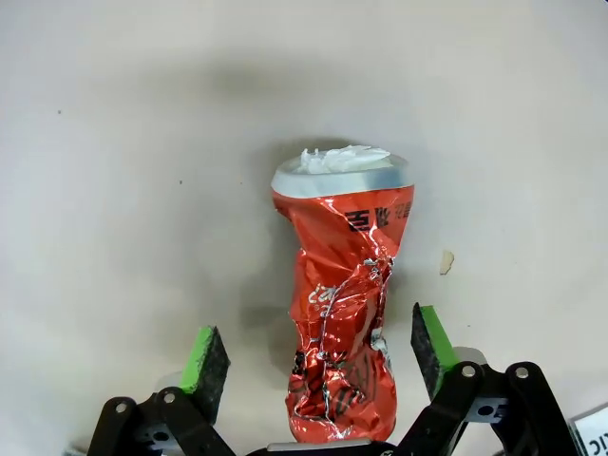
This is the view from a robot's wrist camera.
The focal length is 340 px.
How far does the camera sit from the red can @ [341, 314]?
5 in
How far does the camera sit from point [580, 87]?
6 in
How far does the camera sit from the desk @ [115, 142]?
5 in
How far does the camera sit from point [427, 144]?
6 in
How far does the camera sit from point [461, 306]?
7 in
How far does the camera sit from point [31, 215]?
5 in
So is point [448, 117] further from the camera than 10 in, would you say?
No
